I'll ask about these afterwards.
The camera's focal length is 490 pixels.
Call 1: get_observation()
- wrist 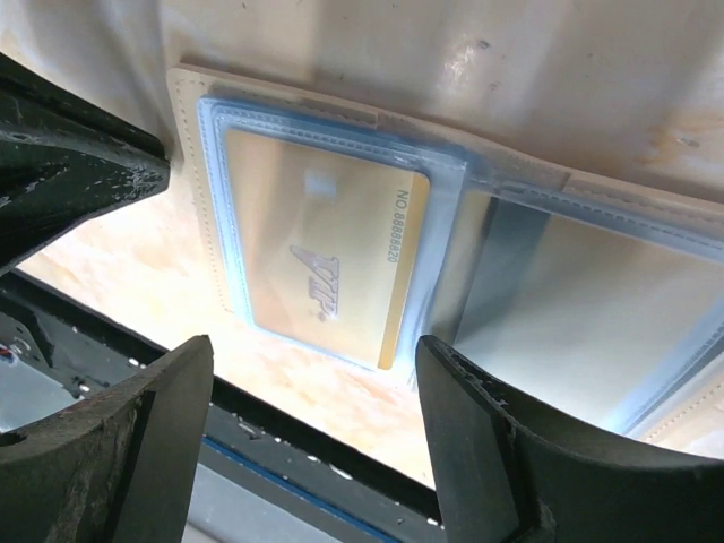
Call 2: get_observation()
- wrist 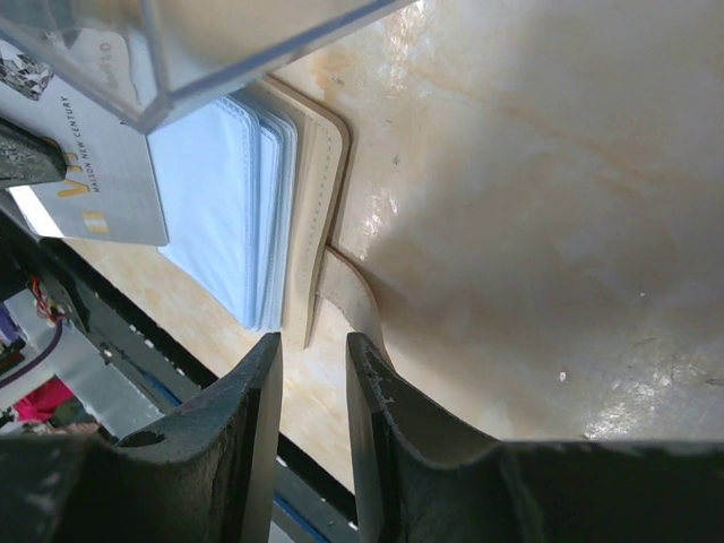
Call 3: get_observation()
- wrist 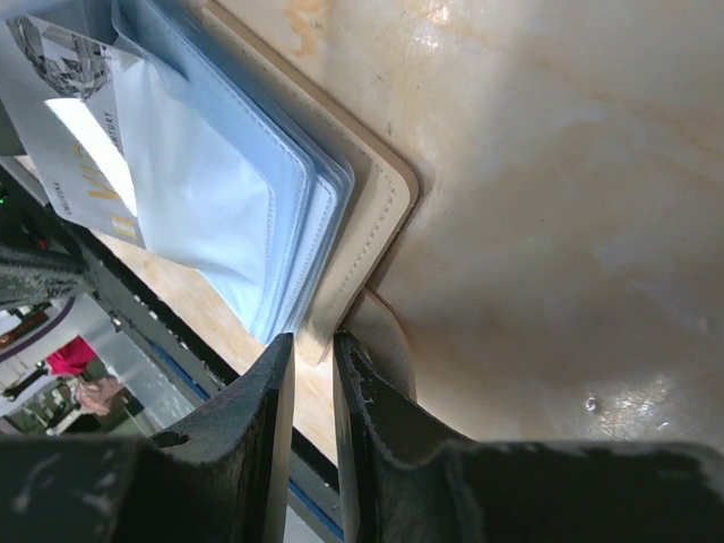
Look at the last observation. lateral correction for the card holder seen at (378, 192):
right
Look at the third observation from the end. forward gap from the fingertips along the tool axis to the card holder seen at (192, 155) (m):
0.046
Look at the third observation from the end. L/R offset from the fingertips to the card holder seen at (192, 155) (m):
left: 0.038
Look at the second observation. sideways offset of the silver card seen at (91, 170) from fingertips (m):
left: 0.078
